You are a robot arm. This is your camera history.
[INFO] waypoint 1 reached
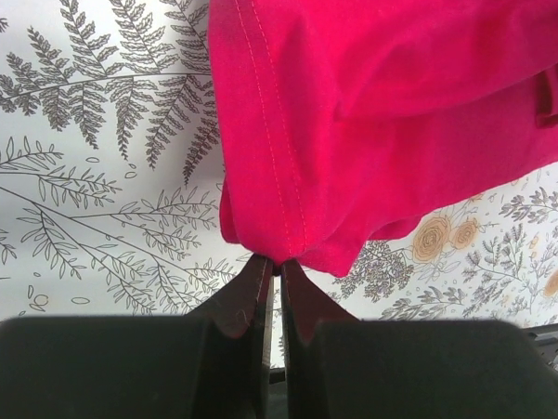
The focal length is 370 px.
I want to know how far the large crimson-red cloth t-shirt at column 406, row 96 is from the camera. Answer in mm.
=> ~187 millimetres
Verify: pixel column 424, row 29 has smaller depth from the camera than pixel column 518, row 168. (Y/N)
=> Y
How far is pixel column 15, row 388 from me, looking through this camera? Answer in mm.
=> ~31 millimetres
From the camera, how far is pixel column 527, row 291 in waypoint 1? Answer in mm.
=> ~405 millimetres
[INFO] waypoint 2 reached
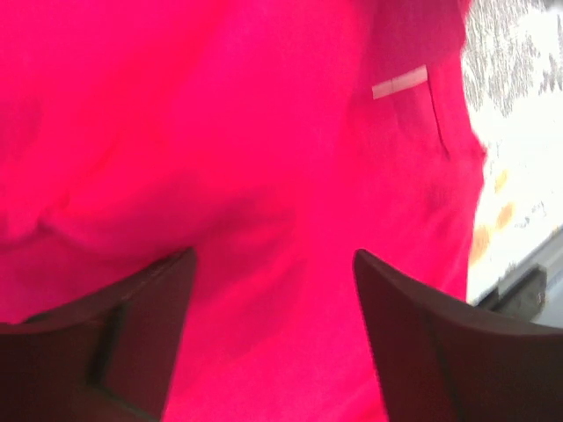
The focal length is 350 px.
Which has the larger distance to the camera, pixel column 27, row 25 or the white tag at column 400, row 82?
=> the white tag at column 400, row 82
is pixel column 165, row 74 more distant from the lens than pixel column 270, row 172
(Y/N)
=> N
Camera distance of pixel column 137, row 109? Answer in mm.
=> ~124 millimetres
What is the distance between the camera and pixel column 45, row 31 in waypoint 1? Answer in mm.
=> ~133 millimetres
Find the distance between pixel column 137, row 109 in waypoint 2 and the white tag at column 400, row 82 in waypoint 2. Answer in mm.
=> ~136 millimetres
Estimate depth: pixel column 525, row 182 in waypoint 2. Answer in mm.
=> ~289 millimetres
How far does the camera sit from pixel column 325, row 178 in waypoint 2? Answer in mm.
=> ~176 millimetres
